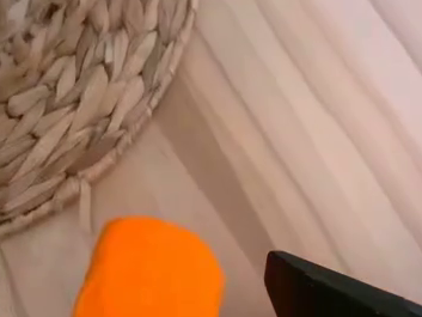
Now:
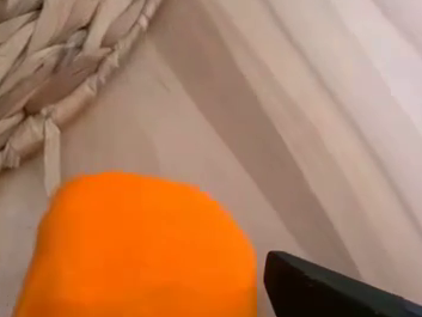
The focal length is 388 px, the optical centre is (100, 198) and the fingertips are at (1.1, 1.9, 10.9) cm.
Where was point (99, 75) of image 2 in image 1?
[118, 149]
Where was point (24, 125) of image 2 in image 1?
[66, 182]
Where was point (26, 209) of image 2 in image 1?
[66, 240]
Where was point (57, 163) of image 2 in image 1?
[88, 209]
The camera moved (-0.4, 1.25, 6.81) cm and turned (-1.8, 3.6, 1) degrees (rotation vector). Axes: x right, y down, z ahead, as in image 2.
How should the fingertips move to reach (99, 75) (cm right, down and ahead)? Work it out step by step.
Same point in image 1: (118, 149)
Lens distortion: small
Corrected for the turn = (118, 149) rotated by (1.8, -3.6, -1) degrees = (93, 137)
Parallax in y = 137 - 75 = 62 px
Pixels from centre = 137 - 198 = -61 px
Depth = (focal length × move down - pixels from centre × move ahead) / parallax = (388 × 1.25 - (-61) × 6.81) / 62 = (485 - (-415.41)) / 62 = 900.41 / 62 = 14.5 cm
Right of the camera = (x - centre x) × depth / focal length = (99 - 100) × 14.5 / 388 = 0.0 cm
Down from the camera = (y - centre y) × depth / focal length = (75 - 198) × 14.5 / 388 = -4.6 cm
From the fingertips = (right, down, depth) - fingertips = (0.0, -4.6, 14.5) - (1.1, 1.9, 10.9) = (-1.1, -6.5, 3.6) cm
Would the fingertips close on that exact spot? no
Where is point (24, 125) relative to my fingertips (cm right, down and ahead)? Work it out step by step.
Same point in image 1: (66, 182)
Lens distortion: small
Corrected for the turn = (66, 182) rotated by (1.8, -3.6, -1) degrees = (41, 170)
Parallax in y = 170 - 125 = 45 px
Pixels from centre = 170 - 198 = -28 px
Depth = (focal length × move down - pixels from centre × move ahead) / parallax = (388 × 1.25 - (-28) × 6.81) / 45 = (485 - (-190.68)) / 45 = 675.68 / 45 = 15.0 cm
Right of the camera = (x - centre x) × depth / focal length = (24 - 100) × 15.0 / 388 = -2.9 cm
Down from the camera = (y - centre y) × depth / focal length = (125 - 198) × 15.0 / 388 = -2.8 cm
From the fingertips = (right, down, depth) - fingertips = (-2.9, -2.8, 15.0) - (1.1, 1.9, 10.9) = (-4.0, -4.7, 4.1) cm
Would the fingertips close on that exact spot? no
